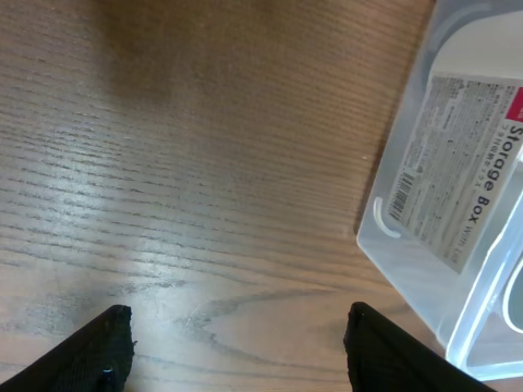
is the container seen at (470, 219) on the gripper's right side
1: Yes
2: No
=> 1
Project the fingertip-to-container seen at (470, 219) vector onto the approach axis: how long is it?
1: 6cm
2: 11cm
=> 1
